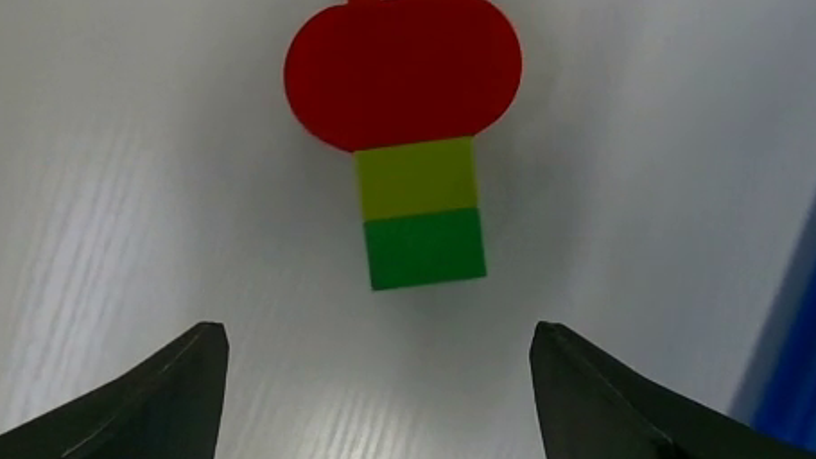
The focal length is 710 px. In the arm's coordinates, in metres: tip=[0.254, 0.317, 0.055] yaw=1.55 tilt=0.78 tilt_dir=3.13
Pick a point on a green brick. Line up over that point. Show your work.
Green brick: pixel (438, 246)
Going straight down, the gripper lands at: (380, 298)
Error right in the picture ≈ 0.016 m
Error up in the picture ≈ 0.018 m
Picture right, in the arm's axes = (cos(yaw), sin(yaw)) = (cos(1.55), sin(1.55)) = (0.021, 1.000)
Picture up, in the arm's axes = (-sin(yaw), cos(yaw)) = (-1.000, 0.021)
Move = error right × picture right + error up × picture up = 0.016 × (0.021, 1.000) + 0.018 × (-1.000, 0.021) = (-0.018, 0.016) m
Target = tip + move = (0.254, 0.317) + (-0.018, 0.016) = (0.236, 0.333) m
Length of the move = √((-0.018)² + 0.016²) = 0.024 m
Lined up before moving (within 0.02 m)? 0.024 ≥ 0.02, so no
